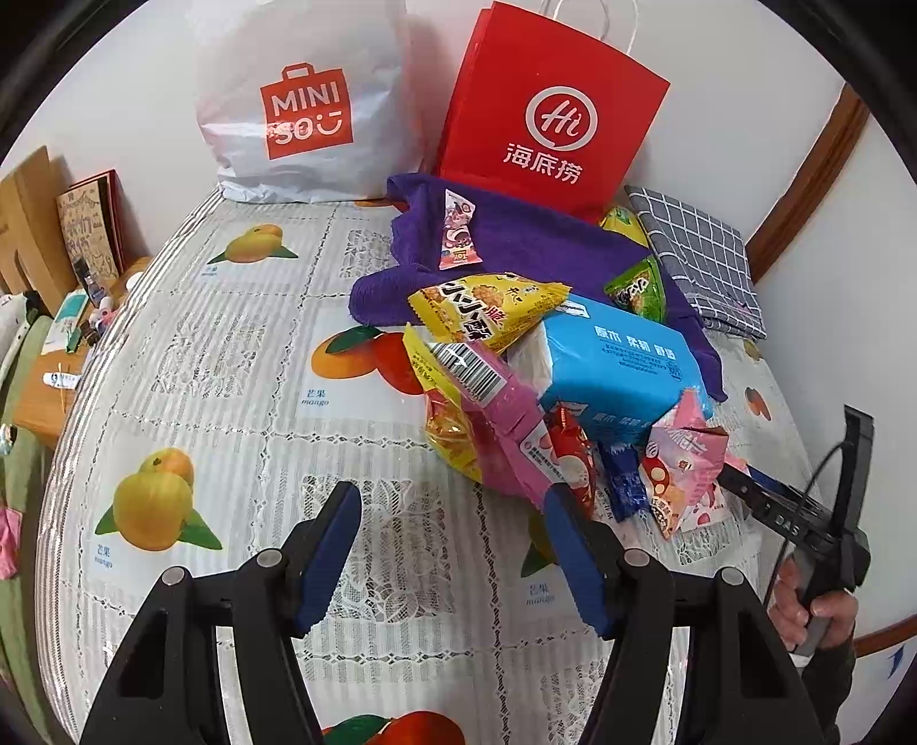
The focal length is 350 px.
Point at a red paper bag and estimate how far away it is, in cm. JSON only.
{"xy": [549, 117], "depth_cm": 28.4}
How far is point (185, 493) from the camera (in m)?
0.149
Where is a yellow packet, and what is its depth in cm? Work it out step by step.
Location: (492, 309)
Opposite edges: (412, 294), (538, 320)
Apparent span = √((538 − 412)² + (320 − 294)²) = 129 px
Real span ≈ 7.6 cm
Distance = focal length × real span / apparent span = 350 × 7.6 / 129 = 20.6 cm
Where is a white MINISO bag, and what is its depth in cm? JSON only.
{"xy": [345, 130], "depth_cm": 25.8}
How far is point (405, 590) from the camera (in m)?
0.155
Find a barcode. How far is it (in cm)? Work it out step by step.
Location: (469, 368)
Opposite edges: (439, 343), (495, 395)
Apparent span = √((495 − 439)² + (395 − 343)²) = 76 px
Real span ≈ 3.3 cm
Distance = focal length × real span / apparent span = 350 × 3.3 / 76 = 15.2 cm
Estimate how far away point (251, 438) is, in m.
0.178
